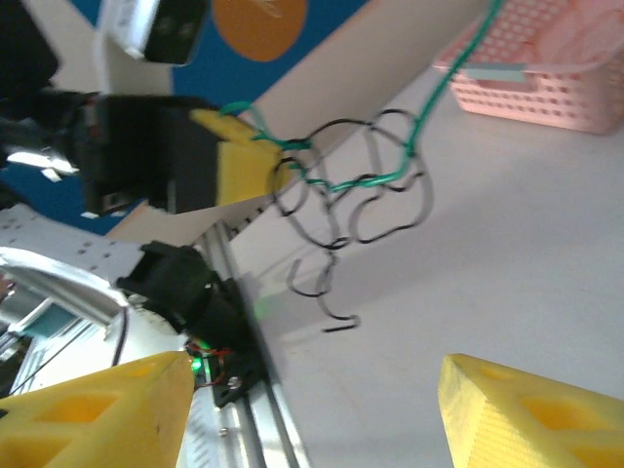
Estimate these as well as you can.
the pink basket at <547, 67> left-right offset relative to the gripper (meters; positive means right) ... 0.207
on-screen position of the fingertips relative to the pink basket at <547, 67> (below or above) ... below
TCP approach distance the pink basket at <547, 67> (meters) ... 0.302
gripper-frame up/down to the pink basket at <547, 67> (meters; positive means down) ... -0.053
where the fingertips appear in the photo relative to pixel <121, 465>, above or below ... above
